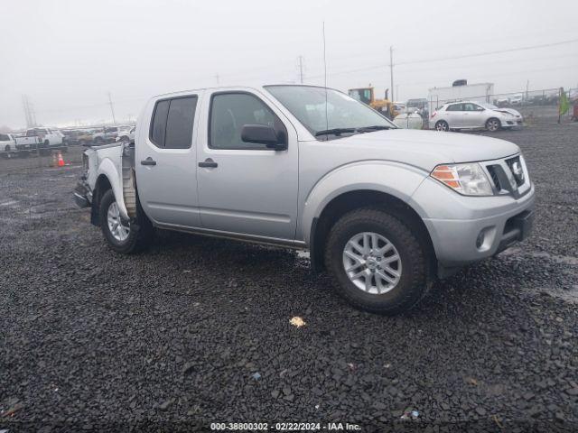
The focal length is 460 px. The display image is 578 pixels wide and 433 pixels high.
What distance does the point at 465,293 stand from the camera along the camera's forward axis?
3891 millimetres

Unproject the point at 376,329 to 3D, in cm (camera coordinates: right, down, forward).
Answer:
(64, 83, 337)

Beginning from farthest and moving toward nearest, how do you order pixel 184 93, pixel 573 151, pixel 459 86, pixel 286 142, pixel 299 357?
pixel 459 86
pixel 573 151
pixel 184 93
pixel 286 142
pixel 299 357

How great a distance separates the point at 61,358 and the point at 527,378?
3.02 metres

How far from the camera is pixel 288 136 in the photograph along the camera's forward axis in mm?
3859

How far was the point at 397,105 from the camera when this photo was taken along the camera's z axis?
3834 cm

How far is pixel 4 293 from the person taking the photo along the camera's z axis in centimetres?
452

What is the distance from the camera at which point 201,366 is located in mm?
3014

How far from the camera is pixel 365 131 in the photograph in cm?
416

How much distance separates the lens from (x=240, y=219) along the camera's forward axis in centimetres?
428

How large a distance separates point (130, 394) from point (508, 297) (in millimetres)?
2967

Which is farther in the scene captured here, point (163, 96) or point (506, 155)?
point (163, 96)

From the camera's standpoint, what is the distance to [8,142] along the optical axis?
95.9ft

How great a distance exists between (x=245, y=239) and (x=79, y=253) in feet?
8.64

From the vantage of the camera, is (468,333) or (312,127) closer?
(468,333)

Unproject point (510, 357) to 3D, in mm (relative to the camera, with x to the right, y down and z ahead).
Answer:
(1406, 896, 2914)

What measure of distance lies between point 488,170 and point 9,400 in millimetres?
3471

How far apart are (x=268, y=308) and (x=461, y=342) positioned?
1.53 m

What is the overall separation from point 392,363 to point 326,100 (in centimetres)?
253

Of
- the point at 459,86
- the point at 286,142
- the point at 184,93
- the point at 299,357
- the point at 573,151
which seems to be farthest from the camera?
the point at 459,86

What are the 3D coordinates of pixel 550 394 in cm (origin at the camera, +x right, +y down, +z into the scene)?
(144, 98, 253)

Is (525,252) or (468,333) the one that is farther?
(525,252)

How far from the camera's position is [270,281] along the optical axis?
4.45 m
